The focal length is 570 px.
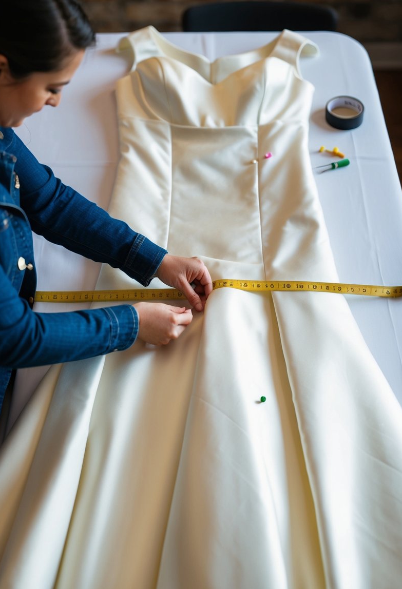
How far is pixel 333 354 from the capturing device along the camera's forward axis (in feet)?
4.17

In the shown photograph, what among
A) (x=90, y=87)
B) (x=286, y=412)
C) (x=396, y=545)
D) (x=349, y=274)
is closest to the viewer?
(x=396, y=545)

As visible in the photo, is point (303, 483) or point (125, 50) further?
point (125, 50)

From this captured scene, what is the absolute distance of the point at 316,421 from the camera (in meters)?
1.18

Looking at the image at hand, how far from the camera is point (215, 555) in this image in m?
1.01

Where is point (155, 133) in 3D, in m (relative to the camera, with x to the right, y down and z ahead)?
(-0.14, -0.52, 1.83)

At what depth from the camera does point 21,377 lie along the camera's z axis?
138 centimetres

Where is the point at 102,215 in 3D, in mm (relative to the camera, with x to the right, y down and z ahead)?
(-257, -206, 1496)

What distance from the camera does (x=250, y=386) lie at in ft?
4.09

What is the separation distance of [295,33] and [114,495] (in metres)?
1.72

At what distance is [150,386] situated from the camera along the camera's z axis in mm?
1292

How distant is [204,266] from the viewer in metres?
1.45

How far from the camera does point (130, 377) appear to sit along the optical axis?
4.26ft

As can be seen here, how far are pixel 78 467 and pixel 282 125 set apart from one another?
1.21 m

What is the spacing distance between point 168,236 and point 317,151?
60cm

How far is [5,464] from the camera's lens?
3.81ft

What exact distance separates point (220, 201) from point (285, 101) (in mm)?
477

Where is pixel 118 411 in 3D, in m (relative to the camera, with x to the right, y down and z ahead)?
(-0.18, 0.26, 1.25)

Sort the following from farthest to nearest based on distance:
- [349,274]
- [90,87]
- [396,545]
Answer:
[90,87], [349,274], [396,545]

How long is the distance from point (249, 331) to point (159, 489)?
0.42 m

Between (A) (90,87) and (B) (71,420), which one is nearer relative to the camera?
(B) (71,420)

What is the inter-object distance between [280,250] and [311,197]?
0.19m

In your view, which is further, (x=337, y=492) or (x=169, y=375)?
(x=169, y=375)
